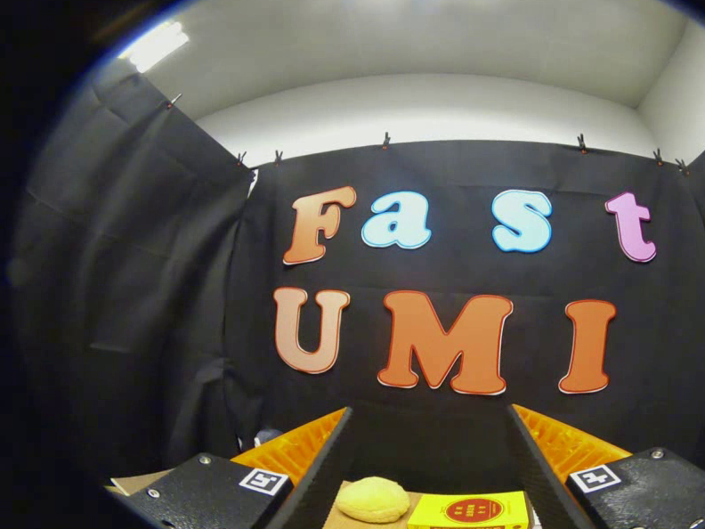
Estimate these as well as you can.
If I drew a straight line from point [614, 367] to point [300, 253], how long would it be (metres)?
About 1.151 metres, straight-line.
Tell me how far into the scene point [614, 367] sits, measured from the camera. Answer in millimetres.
It's 517 millimetres away.
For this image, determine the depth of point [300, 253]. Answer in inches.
Close to 43.9 inches.
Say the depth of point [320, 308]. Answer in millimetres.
975 millimetres, roughly.
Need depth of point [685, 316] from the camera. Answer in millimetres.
Point [685, 316] sits about 440 millimetres away.
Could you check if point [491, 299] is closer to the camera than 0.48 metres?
No.
